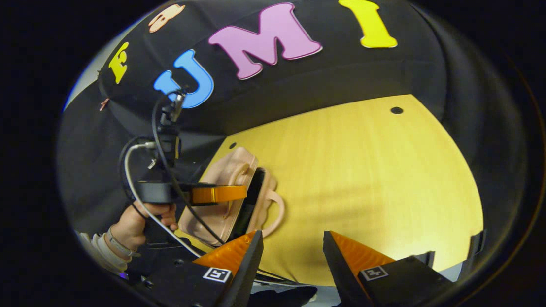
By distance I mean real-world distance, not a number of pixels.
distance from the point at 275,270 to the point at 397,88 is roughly 35.0 inches
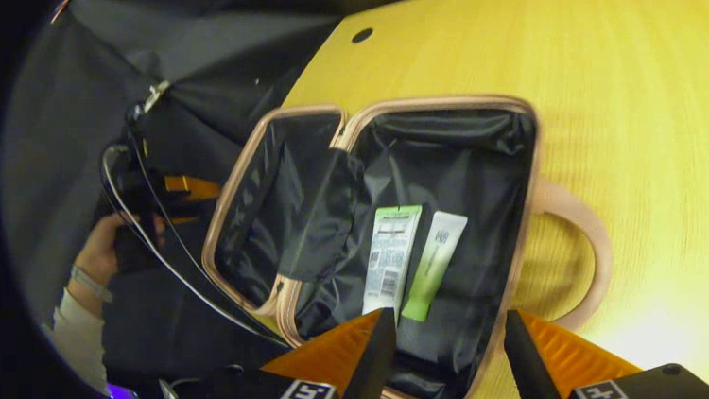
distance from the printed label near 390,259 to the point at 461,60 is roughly 13.1 inches
